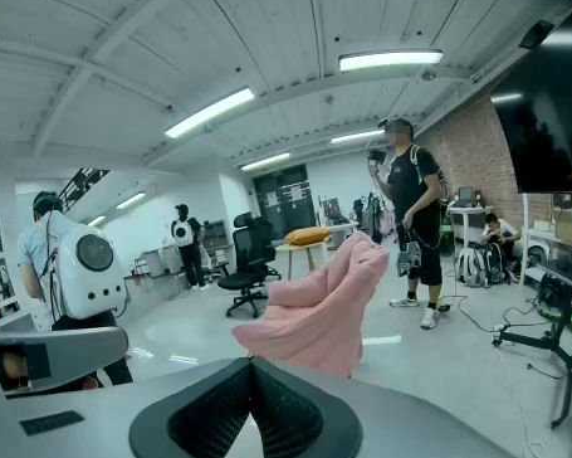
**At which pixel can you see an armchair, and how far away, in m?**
324,310, 0.64 meters

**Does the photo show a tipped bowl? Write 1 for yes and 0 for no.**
0

